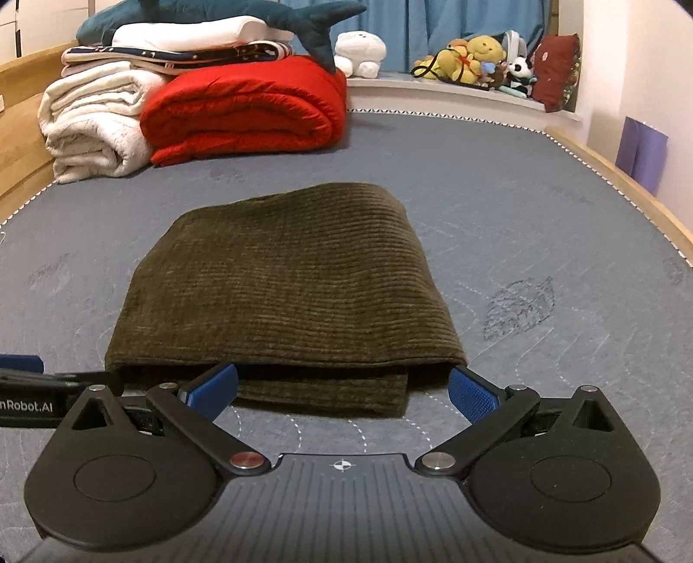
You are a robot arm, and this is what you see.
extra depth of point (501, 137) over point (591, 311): 62 cm
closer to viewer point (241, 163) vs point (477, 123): point (241, 163)
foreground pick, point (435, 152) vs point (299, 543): point (299, 543)
